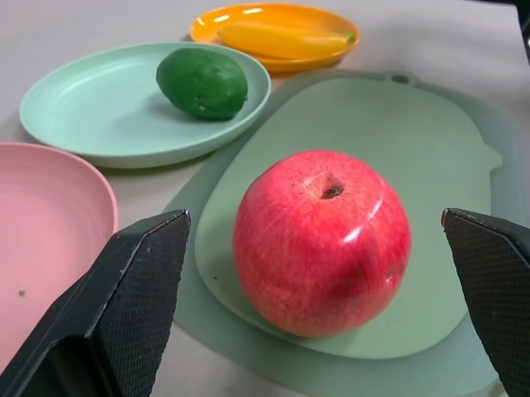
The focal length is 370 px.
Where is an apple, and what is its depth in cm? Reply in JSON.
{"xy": [321, 239], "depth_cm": 13.3}
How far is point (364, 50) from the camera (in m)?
0.44
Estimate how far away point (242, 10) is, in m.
0.50
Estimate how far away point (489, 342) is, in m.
0.08
